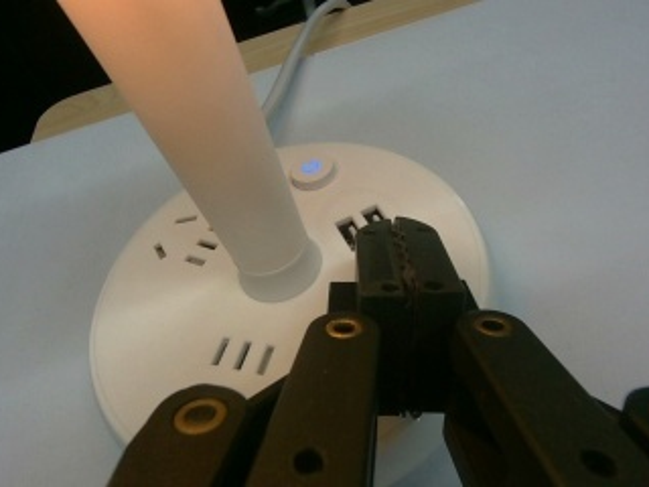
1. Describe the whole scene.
A round white base with power sockets, USB ports and a lit blue button sits on a pale tabletop, with a white column rising from it that glows orange toward the top. A black gripper reaches in from the bottom of the view, and a light-colored cable runs off behind the base.
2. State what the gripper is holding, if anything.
The gripper's jaws are closed together and don't appear to be holding anything.
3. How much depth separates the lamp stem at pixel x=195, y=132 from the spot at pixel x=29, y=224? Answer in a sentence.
The depth of the spot at pixel x=29, y=224 minus the depth of the lamp stem at pixel x=195, y=132 comes out to 139 millimeters.
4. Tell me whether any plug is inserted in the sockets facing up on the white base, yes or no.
No, the visible sockets on the base are empty.
